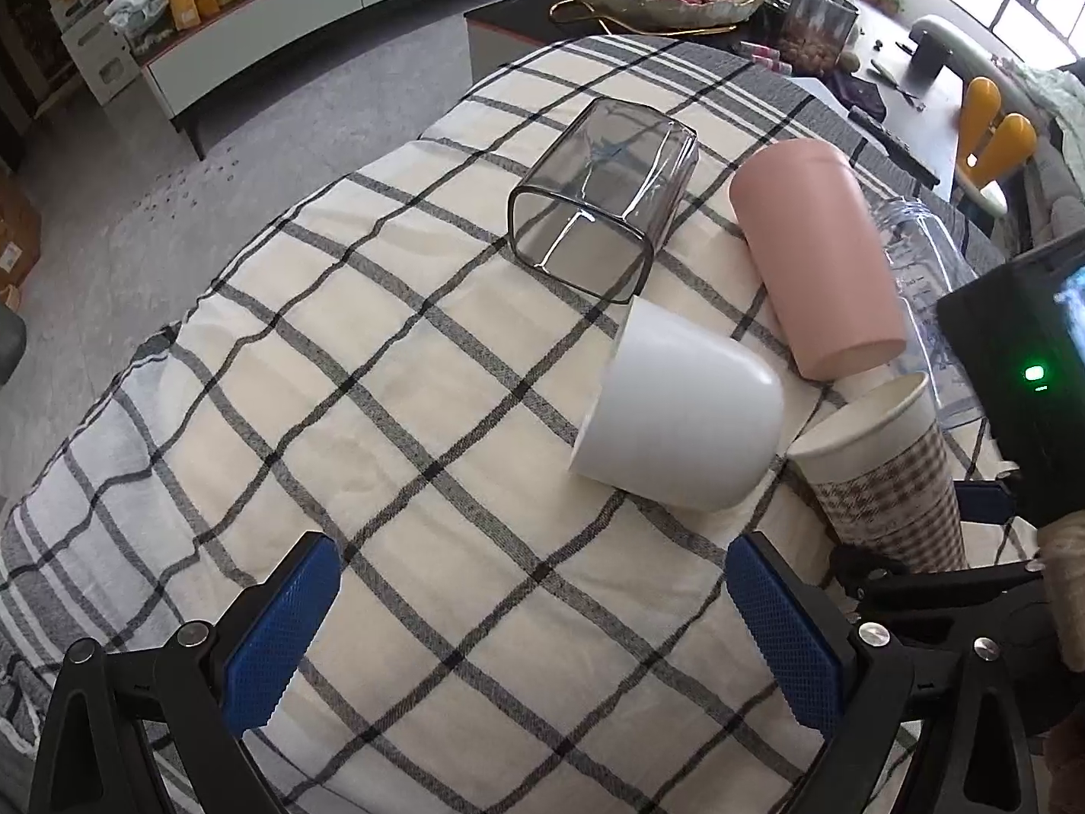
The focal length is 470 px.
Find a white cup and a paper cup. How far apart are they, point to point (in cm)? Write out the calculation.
White cup: at (684, 420), depth ≈ 13.7 cm
Paper cup: at (874, 465), depth ≈ 13.5 cm
Offset in the image plane ≈ 7.9 cm
Depth offset = 13.7 − 13.5 = 0.2 cm
Total distance = √(offset in the image plane² + depth offset²) = √(7.9² + 0.2²) = 7.9 cm
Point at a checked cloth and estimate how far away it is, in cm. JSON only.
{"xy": [531, 678], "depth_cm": 16.1}
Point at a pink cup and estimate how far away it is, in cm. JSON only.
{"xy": [806, 225], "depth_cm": 17.4}
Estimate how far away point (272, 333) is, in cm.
21.2
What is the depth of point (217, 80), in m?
0.83
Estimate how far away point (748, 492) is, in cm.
14.7
